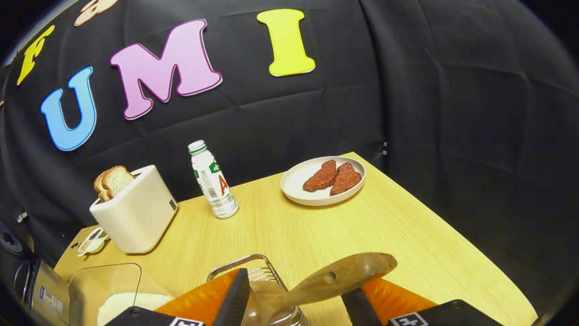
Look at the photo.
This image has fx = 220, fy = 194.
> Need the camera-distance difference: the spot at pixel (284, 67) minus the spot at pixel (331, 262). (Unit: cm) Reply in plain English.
That's about 40.1 centimeters.
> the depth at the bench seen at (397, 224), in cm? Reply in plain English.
Close to 33.2 centimeters.
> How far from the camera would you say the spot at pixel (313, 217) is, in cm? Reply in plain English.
Depth: 41.7 centimeters.
